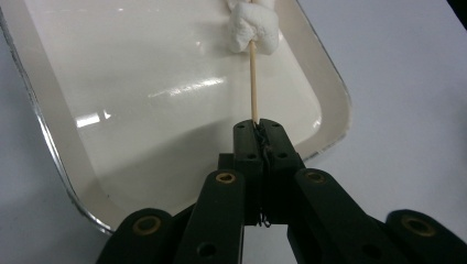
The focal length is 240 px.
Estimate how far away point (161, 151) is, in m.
0.108
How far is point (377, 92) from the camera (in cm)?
19.5
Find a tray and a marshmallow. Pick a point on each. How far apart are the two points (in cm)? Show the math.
Tray: pixel (137, 78), depth ~ 11.4 cm
Marshmallow: pixel (253, 22), depth ~ 12.8 cm
Offset in the image plane ~ 6.6 cm
Depth offset = 12.8 - 11.4 = 1.4 cm
Straight-line distance = sqrt(offset in the image plane**2 + depth offset**2) = sqrt(6.6**2 + 1.4**2) = 6.7 cm
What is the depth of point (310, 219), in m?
0.063
